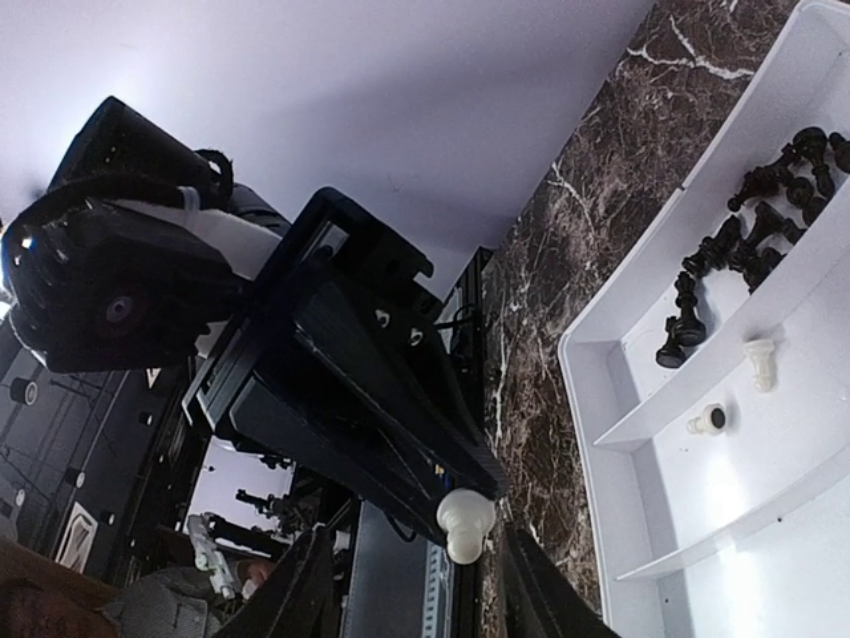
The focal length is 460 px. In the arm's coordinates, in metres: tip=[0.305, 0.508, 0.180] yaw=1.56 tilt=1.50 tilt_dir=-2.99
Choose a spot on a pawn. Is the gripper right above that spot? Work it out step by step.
Pawn: at (671, 355)
Spot straight below the gripper: (770, 568)
Error right in the picture ≈ 0.012 m, ignoring height (the point only appears left of the landing spot because of the viewpoint)
Error up in the picture ≈ 0.124 m
Picture right, in the arm's axes = (cos(yaw), sin(yaw)) = (cos(1.56), sin(1.56)) = (0.011, 1.000)
Picture up, in the arm's axes = (-sin(yaw), cos(yaw)) = (-1.000, 0.011)
Move = error right × picture right + error up × picture up = 0.012 × (0.011, 1.000) + 0.124 × (-1.000, 0.011) = (-0.124, 0.013) m
New position = tip + move = (0.305, 0.508) + (-0.124, 0.013) = (0.181, 0.521) m
Length of the move = √((-0.124)² + 0.013²) = 0.125 m
Lined up (within 0.02 m)? 0.125 ≥ 0.02, so no
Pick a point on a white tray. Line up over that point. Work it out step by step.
White tray: at (721, 532)
Spot straight below the gripper: (770, 568)
Error right in the picture ≈ -0.003 m
Error up in the picture ≈ 0.020 m
Picture right, in the arm's axes = (cos(yaw), sin(yaw)) = (cos(1.56), sin(1.56)) = (0.011, 1.000)
Picture up, in the arm's axes = (-sin(yaw), cos(yaw)) = (-1.000, 0.011)
Move = error right × picture right + error up × picture up = -0.003 × (0.011, 1.000) + 0.020 × (-1.000, 0.011) = (-0.020, -0.003) m
New position = tip + move = (0.305, 0.508) + (-0.020, -0.003) = (0.285, 0.505) m
Length of the move = √((-0.020)² + (-0.003)²) = 0.02022 m
Lined up already (within 0.02 m)? 0.02022 ≥ 0.02, so no
